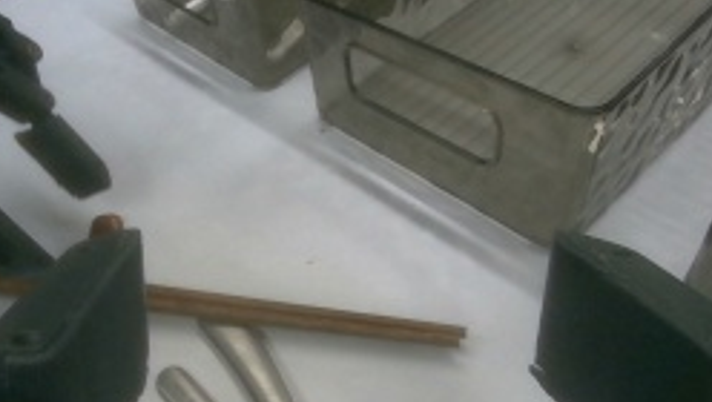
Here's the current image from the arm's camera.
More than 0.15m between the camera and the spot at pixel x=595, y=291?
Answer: No
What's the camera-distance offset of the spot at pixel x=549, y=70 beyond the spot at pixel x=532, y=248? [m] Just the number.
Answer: 0.078
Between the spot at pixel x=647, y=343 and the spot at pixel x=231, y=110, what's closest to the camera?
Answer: spot at pixel x=647, y=343
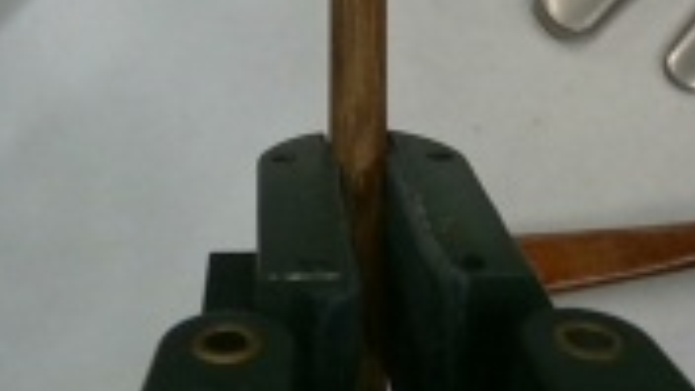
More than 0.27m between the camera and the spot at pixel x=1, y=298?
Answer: No
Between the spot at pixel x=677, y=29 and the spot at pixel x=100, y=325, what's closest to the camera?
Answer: spot at pixel x=100, y=325
